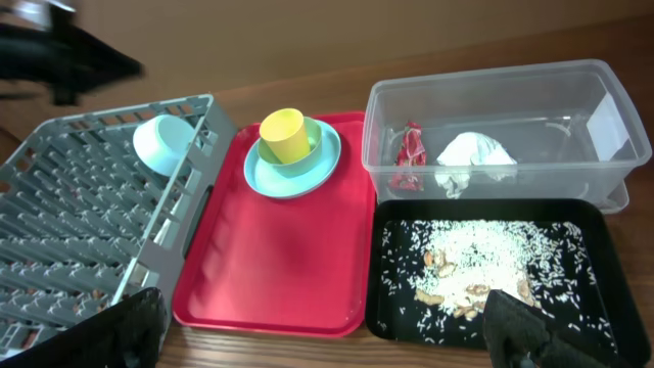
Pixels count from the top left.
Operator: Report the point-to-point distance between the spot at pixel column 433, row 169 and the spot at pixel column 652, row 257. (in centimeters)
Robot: 26.3
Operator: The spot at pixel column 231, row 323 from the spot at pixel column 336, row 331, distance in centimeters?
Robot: 15.3
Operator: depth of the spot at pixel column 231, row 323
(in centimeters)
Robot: 46.2
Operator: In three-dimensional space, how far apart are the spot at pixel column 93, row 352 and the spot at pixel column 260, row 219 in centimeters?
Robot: 49.8
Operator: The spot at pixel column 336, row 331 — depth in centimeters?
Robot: 41.5
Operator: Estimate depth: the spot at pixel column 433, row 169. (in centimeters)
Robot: 41.5
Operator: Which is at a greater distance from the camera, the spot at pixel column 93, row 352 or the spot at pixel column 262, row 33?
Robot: spot at pixel column 262, row 33
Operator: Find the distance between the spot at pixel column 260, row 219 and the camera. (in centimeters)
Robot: 56.0
